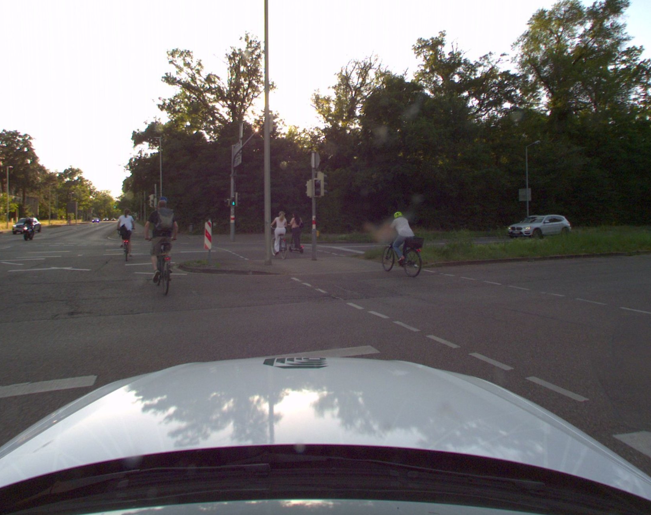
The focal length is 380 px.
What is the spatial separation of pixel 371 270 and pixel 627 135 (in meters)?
48.2

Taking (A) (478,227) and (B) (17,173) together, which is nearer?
(A) (478,227)

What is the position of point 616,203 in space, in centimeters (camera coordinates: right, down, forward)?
(3124, -596, 4432)

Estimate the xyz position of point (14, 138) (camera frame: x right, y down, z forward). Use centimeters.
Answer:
(-5994, -2225, 6607)

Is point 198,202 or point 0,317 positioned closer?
point 0,317

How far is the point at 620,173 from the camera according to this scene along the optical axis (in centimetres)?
4479

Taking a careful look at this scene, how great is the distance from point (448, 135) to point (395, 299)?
26.1 meters

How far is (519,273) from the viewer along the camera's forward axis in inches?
432

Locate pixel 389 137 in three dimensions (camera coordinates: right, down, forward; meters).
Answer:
(4.62, -8.77, 27.95)

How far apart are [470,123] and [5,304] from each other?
34.5 m

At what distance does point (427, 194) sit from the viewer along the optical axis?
32748 millimetres

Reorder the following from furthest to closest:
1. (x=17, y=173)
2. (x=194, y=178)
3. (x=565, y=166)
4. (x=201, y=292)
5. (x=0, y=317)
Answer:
(x=17, y=173) > (x=565, y=166) > (x=194, y=178) > (x=201, y=292) > (x=0, y=317)

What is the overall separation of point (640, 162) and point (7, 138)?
98.7 m

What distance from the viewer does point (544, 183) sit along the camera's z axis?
36.0 meters

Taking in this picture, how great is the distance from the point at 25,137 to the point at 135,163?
5332 centimetres

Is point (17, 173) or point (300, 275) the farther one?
point (17, 173)

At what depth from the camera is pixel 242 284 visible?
850 cm

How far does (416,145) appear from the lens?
27.2 metres

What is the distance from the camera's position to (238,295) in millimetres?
7500

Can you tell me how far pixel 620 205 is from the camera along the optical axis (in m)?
44.8

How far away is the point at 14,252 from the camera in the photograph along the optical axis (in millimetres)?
16039

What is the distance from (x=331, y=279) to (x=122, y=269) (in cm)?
600

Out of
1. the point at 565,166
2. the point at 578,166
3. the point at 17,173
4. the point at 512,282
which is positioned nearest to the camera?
the point at 512,282
